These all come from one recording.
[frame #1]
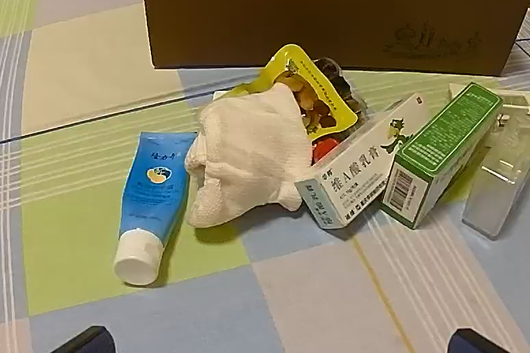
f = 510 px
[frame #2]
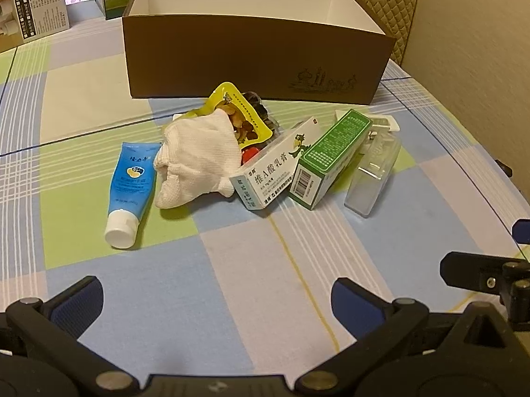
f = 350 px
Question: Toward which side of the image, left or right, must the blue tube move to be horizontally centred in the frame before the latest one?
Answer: Right

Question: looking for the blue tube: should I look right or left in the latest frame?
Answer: Left

